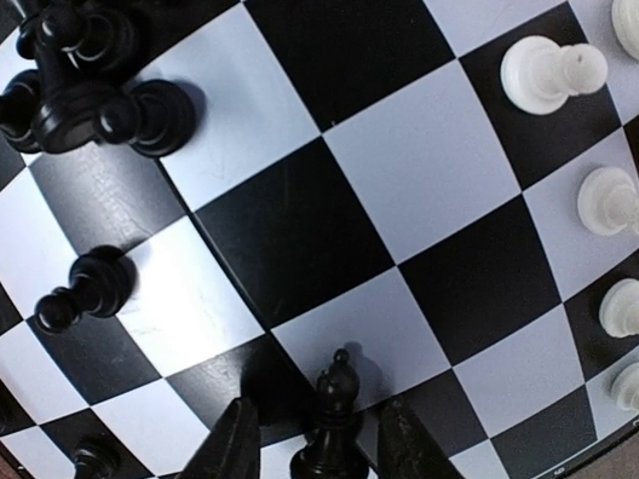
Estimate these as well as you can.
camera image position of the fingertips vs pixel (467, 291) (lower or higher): lower
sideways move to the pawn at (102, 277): left: 5 centimeters
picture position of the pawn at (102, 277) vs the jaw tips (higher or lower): higher
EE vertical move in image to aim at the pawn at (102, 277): up
